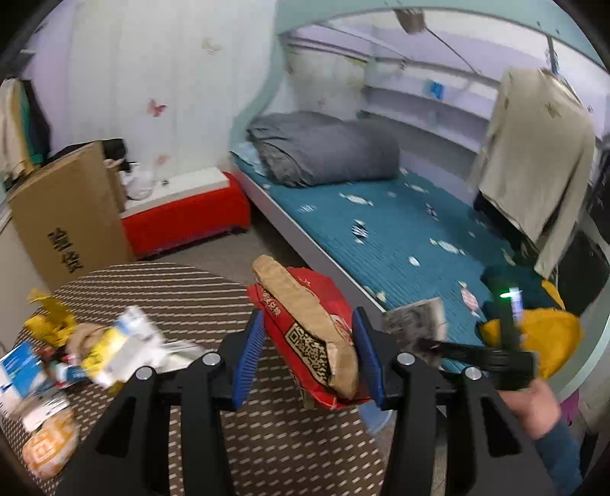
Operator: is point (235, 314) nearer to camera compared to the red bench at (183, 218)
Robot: yes
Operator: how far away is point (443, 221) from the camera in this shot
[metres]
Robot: 1.077m
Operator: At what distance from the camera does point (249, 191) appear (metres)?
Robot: 1.352m
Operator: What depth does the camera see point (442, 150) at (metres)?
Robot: 1.358m
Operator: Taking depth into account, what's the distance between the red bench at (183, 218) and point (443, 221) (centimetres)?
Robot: 143.9cm
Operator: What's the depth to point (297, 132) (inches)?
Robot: 46.2in
